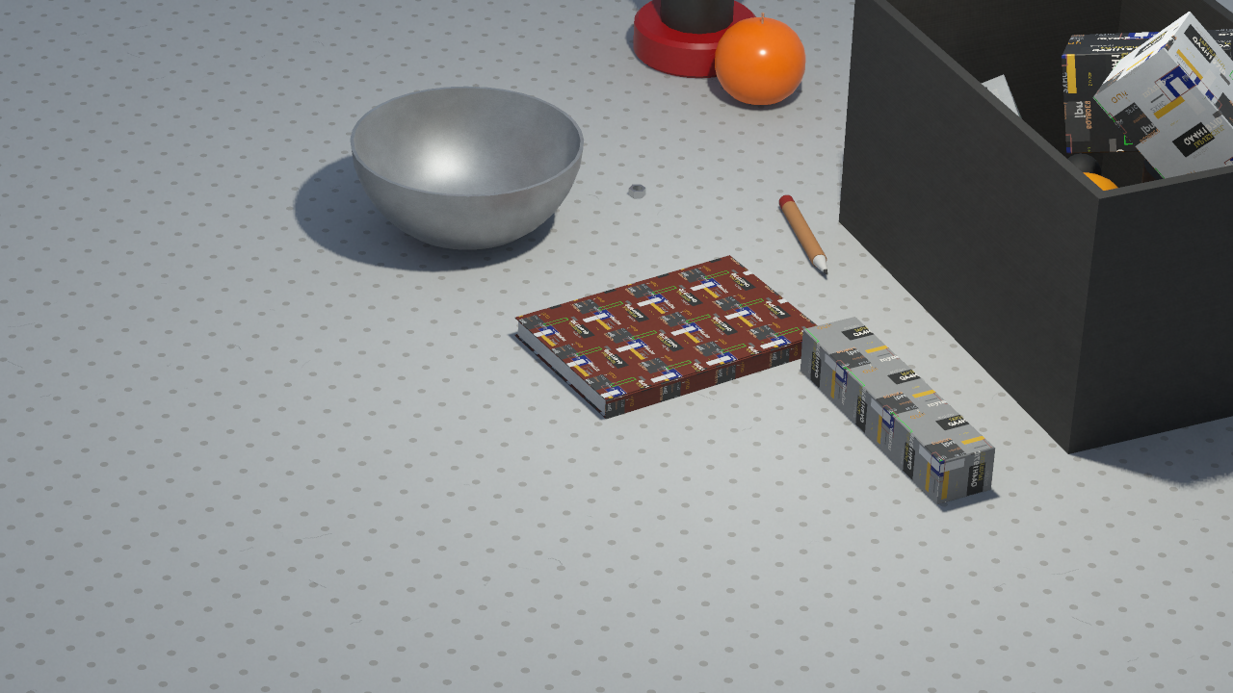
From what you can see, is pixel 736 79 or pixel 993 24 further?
pixel 736 79

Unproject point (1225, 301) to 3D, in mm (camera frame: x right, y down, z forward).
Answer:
(456, -34, 2420)

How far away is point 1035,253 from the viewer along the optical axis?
2421 mm

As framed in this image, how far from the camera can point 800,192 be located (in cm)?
276.9

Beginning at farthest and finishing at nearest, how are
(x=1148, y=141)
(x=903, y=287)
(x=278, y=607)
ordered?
(x=903, y=287) > (x=1148, y=141) > (x=278, y=607)

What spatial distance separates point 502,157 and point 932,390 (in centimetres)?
50.0

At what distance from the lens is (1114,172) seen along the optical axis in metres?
2.79

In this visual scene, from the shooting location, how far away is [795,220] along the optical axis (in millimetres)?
2703

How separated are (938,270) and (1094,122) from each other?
171mm

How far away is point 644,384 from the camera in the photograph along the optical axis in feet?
8.10

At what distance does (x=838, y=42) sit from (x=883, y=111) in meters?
0.42

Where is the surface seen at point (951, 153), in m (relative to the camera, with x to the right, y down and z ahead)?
(0.260, -0.150, 2.514)

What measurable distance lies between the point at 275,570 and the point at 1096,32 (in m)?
0.89

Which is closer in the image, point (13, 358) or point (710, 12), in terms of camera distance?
point (13, 358)

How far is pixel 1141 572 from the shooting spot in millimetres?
2306

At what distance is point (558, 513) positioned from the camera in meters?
2.35

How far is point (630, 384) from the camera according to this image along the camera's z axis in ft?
8.10
